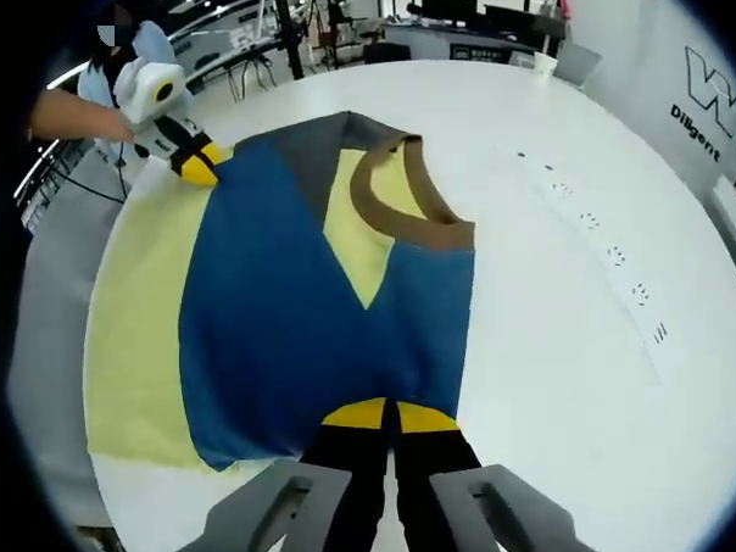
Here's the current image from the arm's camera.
Need to know if the surface at <334, 407> is further from the camera than the surface at <385, 215>. Reply YES or NO. -> NO
So how far away from us is the surface at <249, 350> in this picture? Measure in inches. Say it as you would aloud. -> five inches
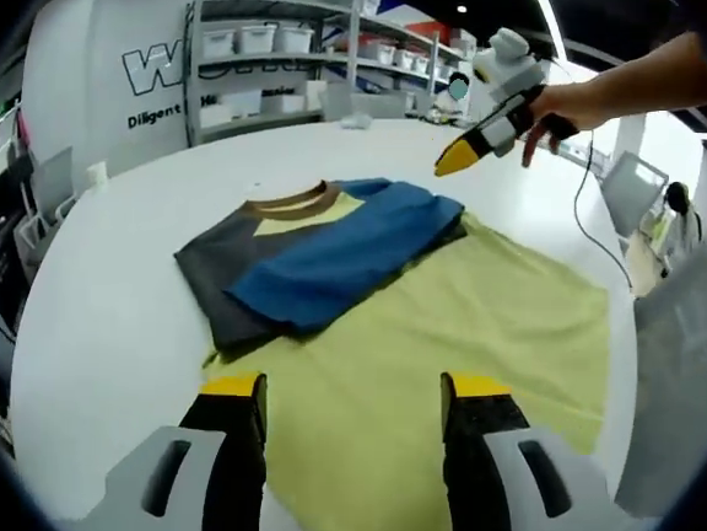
Need to know if the surface at <522, 384> is further from the camera than the surface at <534, 236>. Reply YES or NO. -> NO
So how far away from us is the surface at <332, 54> in this picture? Measure in inches. Say it as you would aloud. -> seventy-five inches
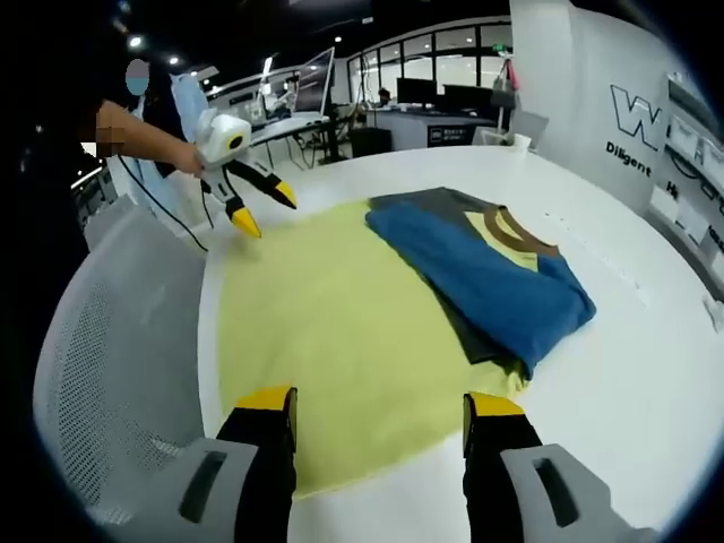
Need to know if the surface at <205, 406> is further from the camera than the surface at <515, 213>. Reply YES or NO. -> NO
So how far away from us is the surface at <253, 257> in this picture? Measure in inches. Say it as you would aloud. -> twelve inches
